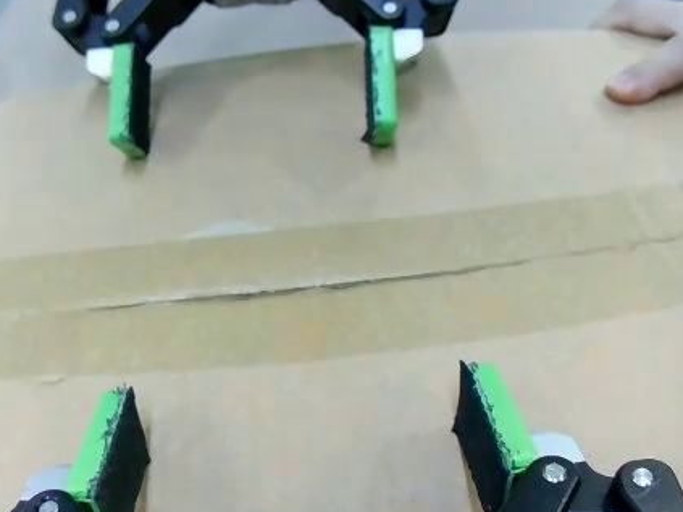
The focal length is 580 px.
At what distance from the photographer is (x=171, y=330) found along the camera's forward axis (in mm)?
172

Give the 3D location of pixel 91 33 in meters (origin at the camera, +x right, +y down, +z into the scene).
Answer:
(-0.092, -0.085, 0.197)

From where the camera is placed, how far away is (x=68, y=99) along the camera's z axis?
0.791ft

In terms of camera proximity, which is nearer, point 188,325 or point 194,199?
point 188,325

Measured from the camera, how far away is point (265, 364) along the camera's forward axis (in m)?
0.166

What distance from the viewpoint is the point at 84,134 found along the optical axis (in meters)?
0.226

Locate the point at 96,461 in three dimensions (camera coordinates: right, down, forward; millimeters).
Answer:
(-48, 41, 105)

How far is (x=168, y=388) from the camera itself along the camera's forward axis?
0.528 ft

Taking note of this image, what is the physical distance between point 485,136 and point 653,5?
0.435 feet

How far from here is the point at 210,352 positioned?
16.8cm

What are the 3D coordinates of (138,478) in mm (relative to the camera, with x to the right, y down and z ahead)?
(-49, 55, 133)

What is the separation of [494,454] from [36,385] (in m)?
0.133

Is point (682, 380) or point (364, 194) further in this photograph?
point (364, 194)

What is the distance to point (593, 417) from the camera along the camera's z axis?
5.99 inches

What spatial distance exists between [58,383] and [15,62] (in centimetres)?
40.1

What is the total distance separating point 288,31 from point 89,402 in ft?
1.176

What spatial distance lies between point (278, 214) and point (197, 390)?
0.067 metres

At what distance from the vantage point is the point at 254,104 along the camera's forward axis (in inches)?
9.15

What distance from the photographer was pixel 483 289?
0.584 ft

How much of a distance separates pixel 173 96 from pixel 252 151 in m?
0.052
